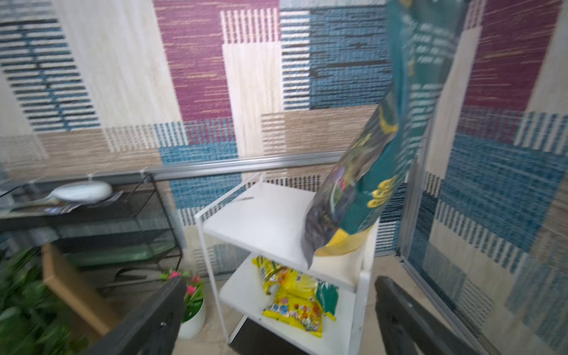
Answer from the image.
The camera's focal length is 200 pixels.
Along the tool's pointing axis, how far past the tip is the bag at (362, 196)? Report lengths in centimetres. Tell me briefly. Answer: Along the tool axis, the bag at (362, 196) sits beyond the tool tip by 10.2 cm.
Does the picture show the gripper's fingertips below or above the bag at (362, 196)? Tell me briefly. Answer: In the picture, the gripper's fingertips are below the bag at (362, 196).
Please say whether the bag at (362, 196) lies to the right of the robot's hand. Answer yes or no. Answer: Yes.
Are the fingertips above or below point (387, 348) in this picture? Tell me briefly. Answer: In the picture, the fingertips are above point (387, 348).
